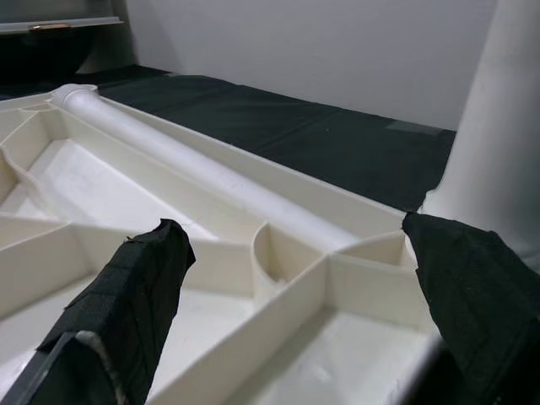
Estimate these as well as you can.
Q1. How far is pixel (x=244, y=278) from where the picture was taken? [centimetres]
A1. Roughly 17.7 cm from the viewpoint.

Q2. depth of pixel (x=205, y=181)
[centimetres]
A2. Close to 22.9 cm.

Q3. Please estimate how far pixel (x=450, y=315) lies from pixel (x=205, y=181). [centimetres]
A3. Around 17.8 cm.

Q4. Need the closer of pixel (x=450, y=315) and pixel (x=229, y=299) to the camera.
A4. Pixel (x=450, y=315).

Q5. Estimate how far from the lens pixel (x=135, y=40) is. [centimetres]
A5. Around 80.9 cm.

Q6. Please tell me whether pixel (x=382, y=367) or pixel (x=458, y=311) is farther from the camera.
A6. Pixel (x=382, y=367), by depth.

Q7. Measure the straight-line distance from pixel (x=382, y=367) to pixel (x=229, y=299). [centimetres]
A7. Somewhere around 7.7 cm.

